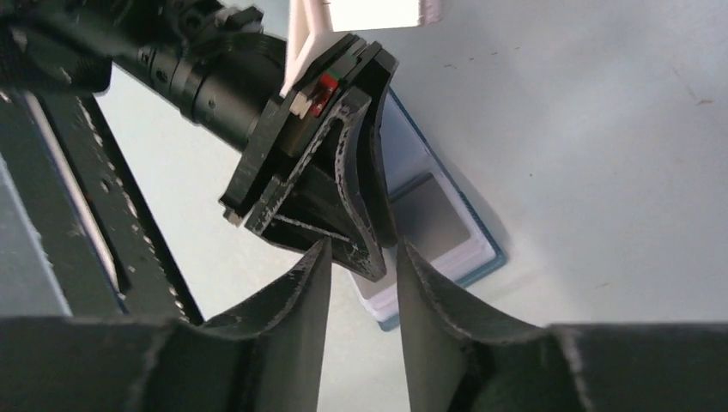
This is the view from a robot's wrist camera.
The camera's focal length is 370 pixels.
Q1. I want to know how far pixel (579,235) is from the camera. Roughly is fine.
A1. 24cm

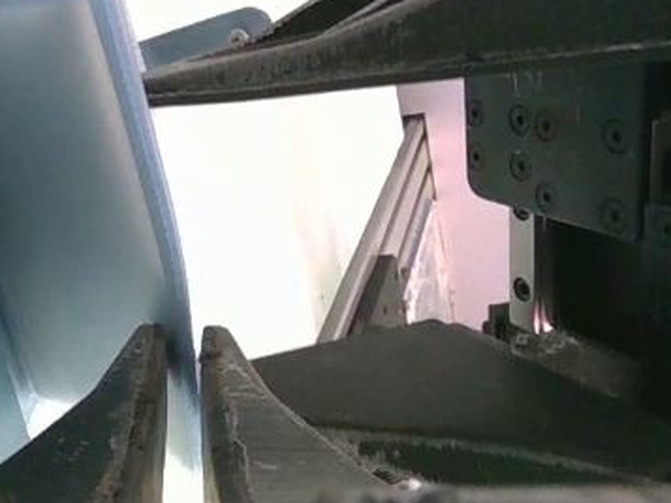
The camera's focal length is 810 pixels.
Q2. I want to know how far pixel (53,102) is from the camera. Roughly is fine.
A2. 13cm

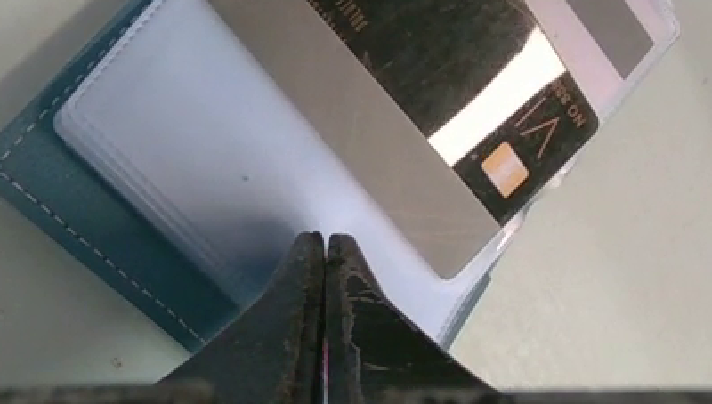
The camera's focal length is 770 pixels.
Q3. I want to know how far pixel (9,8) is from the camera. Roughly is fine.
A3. 13cm

